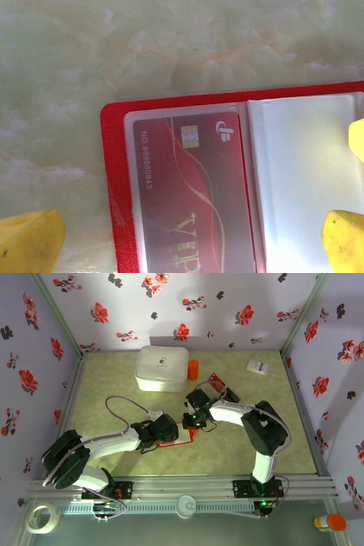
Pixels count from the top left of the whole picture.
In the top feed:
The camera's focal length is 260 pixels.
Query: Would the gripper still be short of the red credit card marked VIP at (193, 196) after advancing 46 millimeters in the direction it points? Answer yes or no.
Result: No.
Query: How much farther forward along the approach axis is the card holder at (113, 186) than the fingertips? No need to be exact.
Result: Roughly 26 millimeters.
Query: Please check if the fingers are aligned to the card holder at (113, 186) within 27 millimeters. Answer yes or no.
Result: No.
